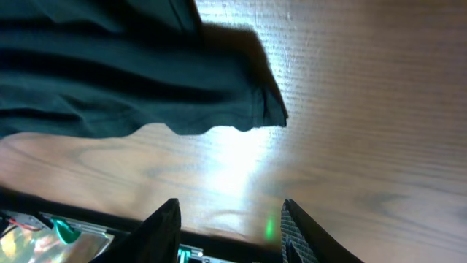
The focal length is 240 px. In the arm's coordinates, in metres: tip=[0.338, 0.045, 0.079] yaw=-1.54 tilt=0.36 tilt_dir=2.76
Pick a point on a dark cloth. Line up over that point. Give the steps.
Dark cloth: at (111, 69)
Where the gripper would land: (251, 94)
Gap right in the picture ≈ -0.100 m
Gap up in the picture ≈ 0.007 m
Picture right, in the arm's axes = (cos(yaw), sin(yaw)) = (cos(-1.54), sin(-1.54)) = (0.031, -1.000)
Picture up, in the arm's axes = (-sin(yaw), cos(yaw)) = (1.000, 0.031)
Move = gap right * picture right + gap up * picture up = -0.100 * (0.031, -1.000) + 0.007 * (1.000, 0.031) = (0.004, 0.100) m
Goal = tip + move = (0.338, 0.045) + (0.004, 0.100) = (0.342, 0.145) m
Distance to move = sqrt(0.004^2 + 0.100^2) = 0.100 m
Lined up already (within 0.02 m)? 0.100 >= 0.02, so no
